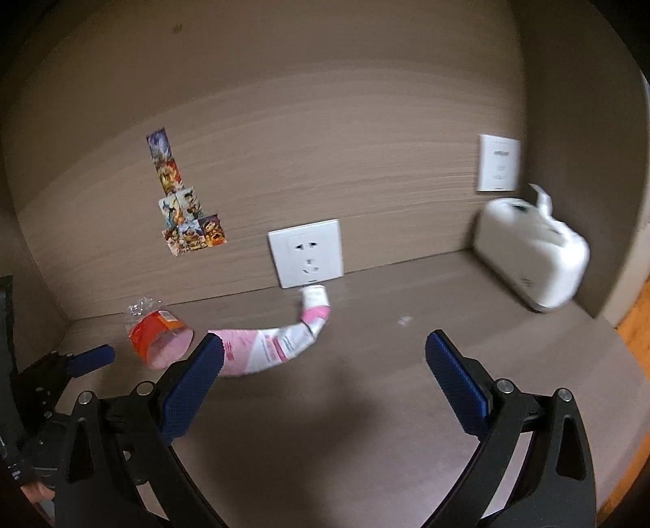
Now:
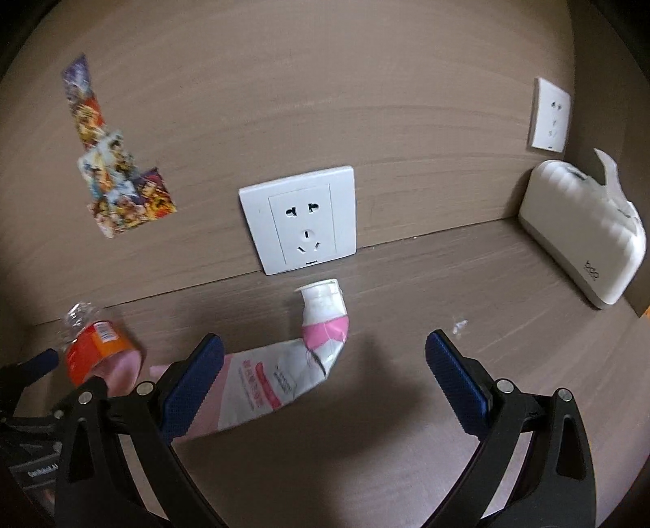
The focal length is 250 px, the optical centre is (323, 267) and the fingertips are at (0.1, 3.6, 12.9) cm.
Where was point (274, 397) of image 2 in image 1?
[283, 354]
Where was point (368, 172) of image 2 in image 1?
[351, 222]
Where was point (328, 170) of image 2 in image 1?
[324, 222]
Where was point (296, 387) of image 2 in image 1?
[297, 348]
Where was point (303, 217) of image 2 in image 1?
[307, 251]
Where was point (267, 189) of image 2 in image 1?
[285, 233]
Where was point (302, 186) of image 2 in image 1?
[307, 231]
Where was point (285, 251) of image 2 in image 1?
[295, 272]
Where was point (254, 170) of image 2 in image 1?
[278, 221]
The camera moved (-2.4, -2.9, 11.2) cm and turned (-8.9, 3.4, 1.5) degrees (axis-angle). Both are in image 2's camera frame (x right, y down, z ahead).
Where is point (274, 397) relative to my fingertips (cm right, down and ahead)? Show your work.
Match in image 1: (283, 354)
Lens distortion: significant, but it mostly cancels in the depth
Without the rotation = (283, 354) rotated by (8.9, -3.4, -1.5) degrees = (271, 314)
Disparity in y = 314 − 397 = -83 px
Pixels from centre = 314 − 267 = 47 px
Depth = (focal length × move down − pixels from centre × move ahead) / disparity = (250 × (-2.9) − 47 × 11.2) / (-83) = (-725 − 526.4) / (-83) = -1251.4 / (-83) = 15.1 cm
Right of the camera ≈ -3.3 cm
Down from the camera ≈ 8.8 cm
From the fingertips = (right, down, depth) − fingertips = (-3.3, 8.8, 15.1) − (0.1, 3.6, 12.9) = (-3.4, 5.2, 2.2) cm
Between the fingers? no
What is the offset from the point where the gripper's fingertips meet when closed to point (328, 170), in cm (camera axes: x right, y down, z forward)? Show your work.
Match in image 1: (324, 222)
Lens distortion: too large to triangulate
Estimated depth ≈ 17.2 cm
Right of the camera ≈ 0.4 cm
Down from the camera ≈ -7.0 cm
From the fingertips = (right, down, depth) − fingertips = (0.4, -7.0, 17.2) − (0.1, 3.6, 12.9) = (0.3, -10.6, 4.3) cm
Between the fingers? no
